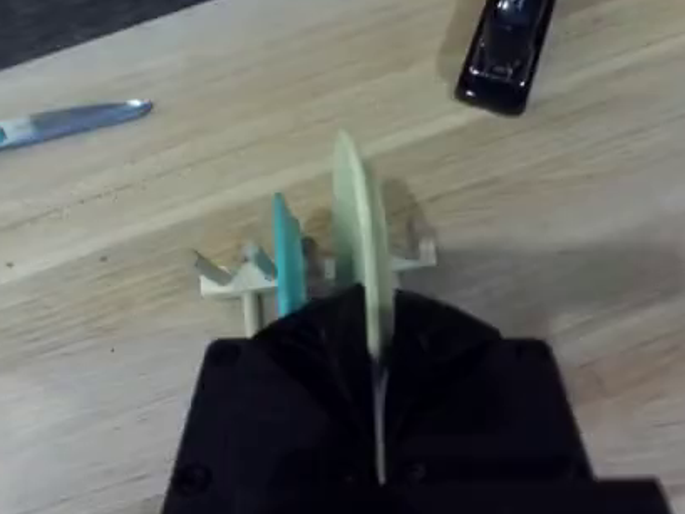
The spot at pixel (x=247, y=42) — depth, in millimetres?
377mm
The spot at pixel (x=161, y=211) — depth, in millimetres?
356mm
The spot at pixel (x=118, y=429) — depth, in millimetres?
329mm
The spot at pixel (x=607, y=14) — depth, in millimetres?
366mm
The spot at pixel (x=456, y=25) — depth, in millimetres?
371mm
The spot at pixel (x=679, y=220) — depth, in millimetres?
333mm
